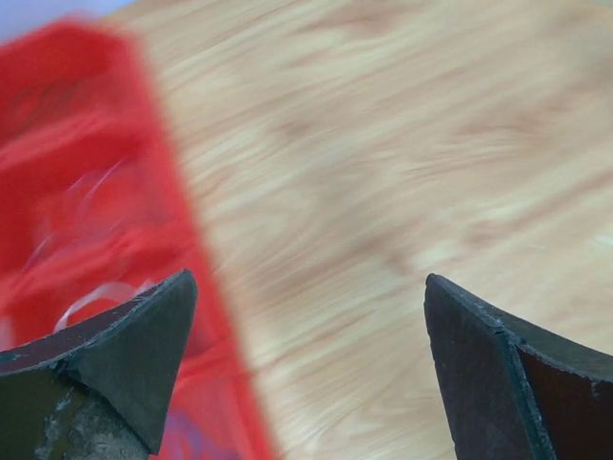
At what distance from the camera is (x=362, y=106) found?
455 millimetres

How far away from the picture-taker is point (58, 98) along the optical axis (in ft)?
1.554

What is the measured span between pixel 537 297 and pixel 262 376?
0.279 m

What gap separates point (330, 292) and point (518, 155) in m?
0.245

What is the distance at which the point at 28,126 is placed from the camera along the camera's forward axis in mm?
474

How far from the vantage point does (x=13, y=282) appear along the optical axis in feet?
1.167

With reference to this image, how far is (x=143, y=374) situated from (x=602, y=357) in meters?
0.102

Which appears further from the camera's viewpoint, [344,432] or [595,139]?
[595,139]

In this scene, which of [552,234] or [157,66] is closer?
[552,234]

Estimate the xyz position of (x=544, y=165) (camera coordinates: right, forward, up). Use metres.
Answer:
(0.249, 0.428, 0.068)

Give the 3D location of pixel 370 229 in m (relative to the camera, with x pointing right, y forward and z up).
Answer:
(0.065, 0.425, 0.000)

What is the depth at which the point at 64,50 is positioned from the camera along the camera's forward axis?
0.433 m

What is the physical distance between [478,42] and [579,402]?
49.0 centimetres

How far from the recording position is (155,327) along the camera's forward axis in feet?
0.363

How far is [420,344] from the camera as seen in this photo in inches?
15.64

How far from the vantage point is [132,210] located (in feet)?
1.447

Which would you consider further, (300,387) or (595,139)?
(595,139)

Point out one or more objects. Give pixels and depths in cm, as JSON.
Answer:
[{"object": "bin", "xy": [23, 172], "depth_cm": 39.8}]
